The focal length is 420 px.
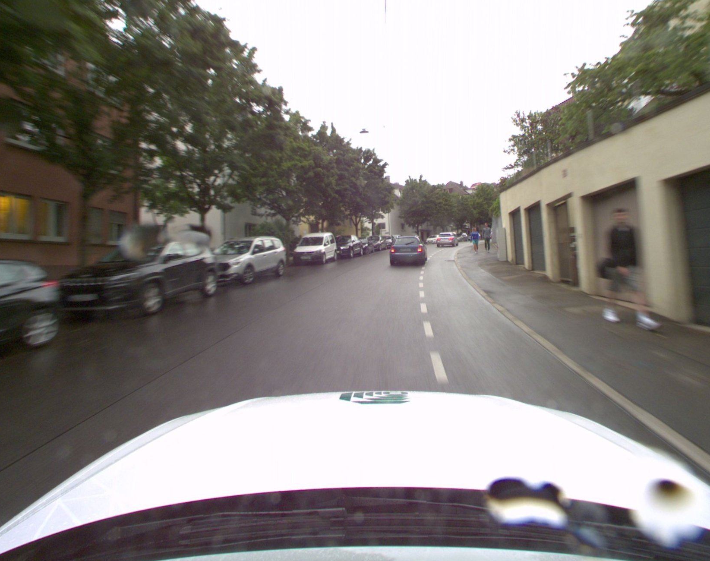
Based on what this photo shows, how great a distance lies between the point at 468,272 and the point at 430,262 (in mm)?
6024

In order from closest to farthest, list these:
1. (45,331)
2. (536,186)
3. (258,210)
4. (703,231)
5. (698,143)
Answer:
(698,143)
(703,231)
(45,331)
(536,186)
(258,210)

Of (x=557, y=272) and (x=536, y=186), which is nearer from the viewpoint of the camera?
(x=557, y=272)

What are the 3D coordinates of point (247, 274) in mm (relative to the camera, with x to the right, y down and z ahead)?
(-3775, -251, 14877)

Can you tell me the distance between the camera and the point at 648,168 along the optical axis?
21.9 feet

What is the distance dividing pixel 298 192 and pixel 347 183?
28.2 ft

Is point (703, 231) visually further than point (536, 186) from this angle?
No

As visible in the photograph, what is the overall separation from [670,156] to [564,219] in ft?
17.1

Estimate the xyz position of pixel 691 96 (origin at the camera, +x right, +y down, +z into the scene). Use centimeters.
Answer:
(474, -255, 549)

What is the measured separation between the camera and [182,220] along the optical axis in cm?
2608

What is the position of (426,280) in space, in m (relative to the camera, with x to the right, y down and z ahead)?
(2.38, -0.04, 13.83)

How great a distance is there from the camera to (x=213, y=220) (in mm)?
25557

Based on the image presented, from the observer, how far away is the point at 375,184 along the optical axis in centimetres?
3992

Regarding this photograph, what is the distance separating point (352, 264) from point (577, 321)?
15.2 metres

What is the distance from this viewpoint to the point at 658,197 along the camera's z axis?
6.53 m

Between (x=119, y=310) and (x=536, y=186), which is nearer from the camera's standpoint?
(x=119, y=310)

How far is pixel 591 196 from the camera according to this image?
9.34 meters

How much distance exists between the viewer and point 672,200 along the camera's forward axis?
6.43m

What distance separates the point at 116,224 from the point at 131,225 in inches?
22.4

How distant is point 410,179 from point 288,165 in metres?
44.2

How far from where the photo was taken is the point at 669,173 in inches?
244

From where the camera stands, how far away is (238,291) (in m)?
12.6

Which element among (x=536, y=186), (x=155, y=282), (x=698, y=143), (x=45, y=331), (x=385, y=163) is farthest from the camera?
(x=385, y=163)
